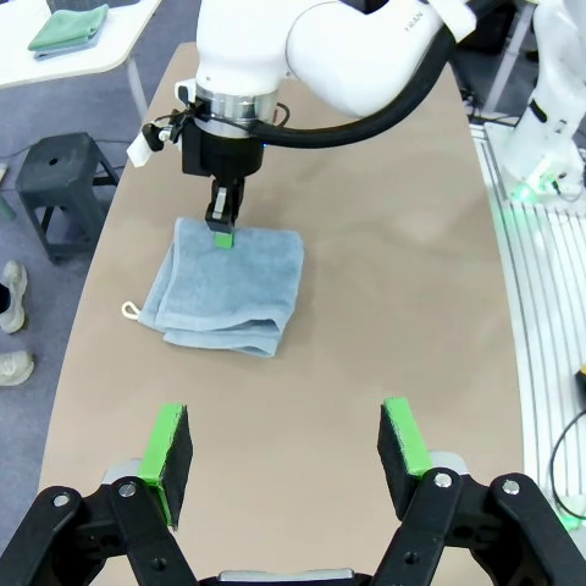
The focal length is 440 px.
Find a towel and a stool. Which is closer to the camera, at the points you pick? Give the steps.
Towel: at (216, 298), depth: about 57.1 cm
Stool: at (56, 177), depth: about 130.5 cm
Compare the depths: 57.1 < 130.5
Closer: towel
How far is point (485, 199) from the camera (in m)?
0.66
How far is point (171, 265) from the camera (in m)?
0.60
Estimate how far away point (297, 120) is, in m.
0.73
